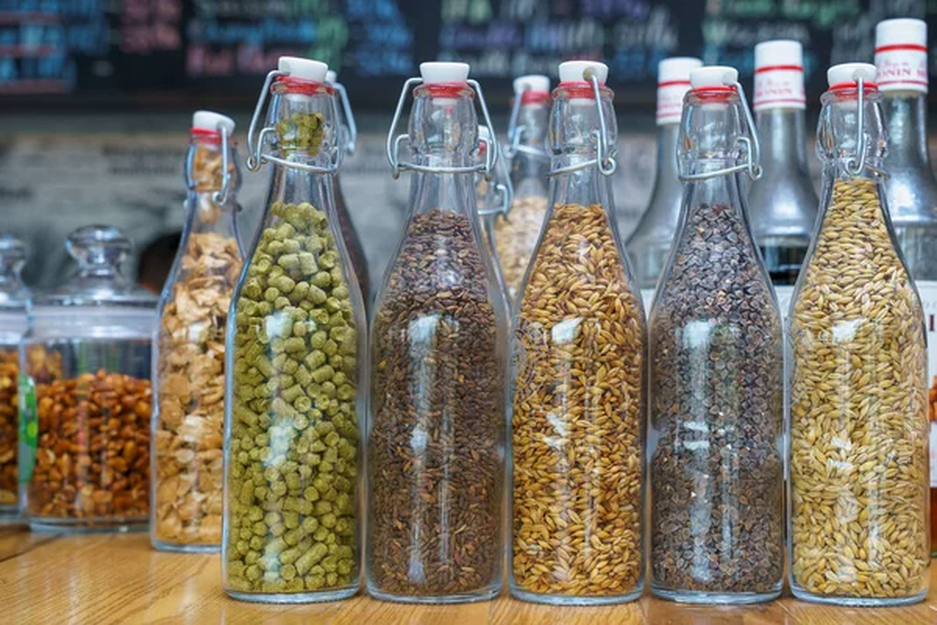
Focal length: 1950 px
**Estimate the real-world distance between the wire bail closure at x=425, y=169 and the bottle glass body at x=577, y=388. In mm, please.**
roughly 157mm

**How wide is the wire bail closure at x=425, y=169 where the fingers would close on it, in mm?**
I'd estimate 65mm.

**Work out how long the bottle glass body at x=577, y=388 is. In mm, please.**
About 292mm.

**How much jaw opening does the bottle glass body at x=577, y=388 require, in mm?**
Something like 71mm.

